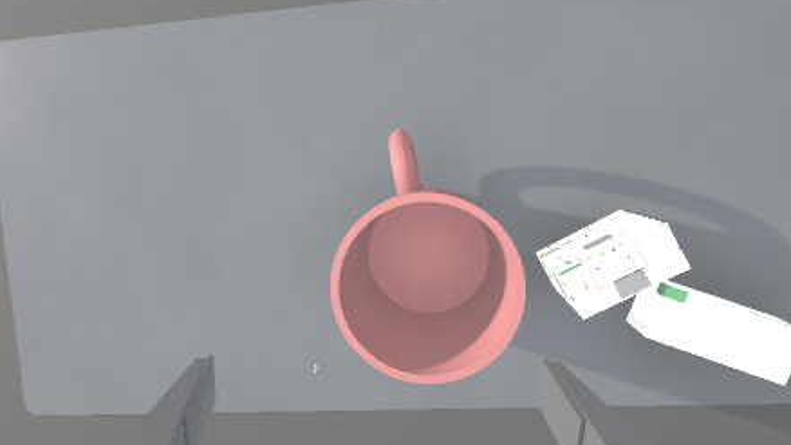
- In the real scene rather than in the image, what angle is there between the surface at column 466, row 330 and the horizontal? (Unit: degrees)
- 88 deg
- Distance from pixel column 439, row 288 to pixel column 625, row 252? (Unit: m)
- 0.110 m
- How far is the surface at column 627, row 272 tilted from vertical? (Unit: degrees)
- 90 deg
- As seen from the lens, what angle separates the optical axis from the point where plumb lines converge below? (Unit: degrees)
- 7 deg
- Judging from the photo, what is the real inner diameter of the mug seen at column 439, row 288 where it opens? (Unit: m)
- 0.074 m
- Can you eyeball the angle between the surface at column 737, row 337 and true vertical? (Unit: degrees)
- 90 deg
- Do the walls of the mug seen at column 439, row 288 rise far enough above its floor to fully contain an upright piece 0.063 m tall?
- yes
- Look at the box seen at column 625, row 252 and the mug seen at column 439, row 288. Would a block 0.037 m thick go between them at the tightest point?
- no
